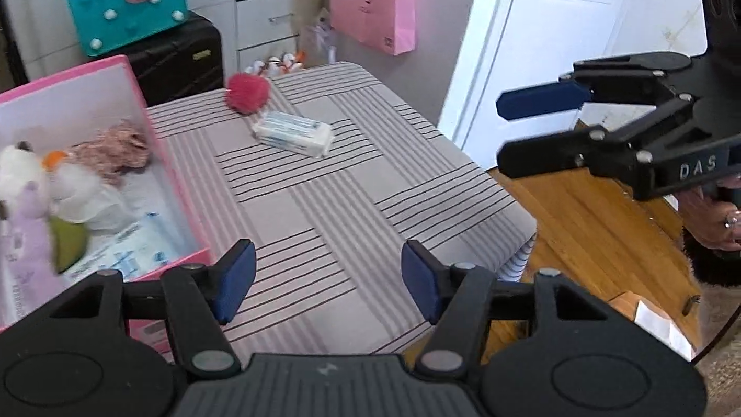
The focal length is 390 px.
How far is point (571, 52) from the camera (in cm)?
118.3
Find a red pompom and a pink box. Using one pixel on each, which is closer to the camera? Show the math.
Red pompom: pixel (248, 92), depth ≈ 48.8 cm
Pink box: pixel (56, 111), depth ≈ 36.4 cm
Compare the depths: 36.4 < 48.8
Closer: pink box
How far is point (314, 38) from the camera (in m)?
1.364
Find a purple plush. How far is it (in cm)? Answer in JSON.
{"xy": [27, 241], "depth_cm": 24.5}
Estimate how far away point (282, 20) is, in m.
1.337
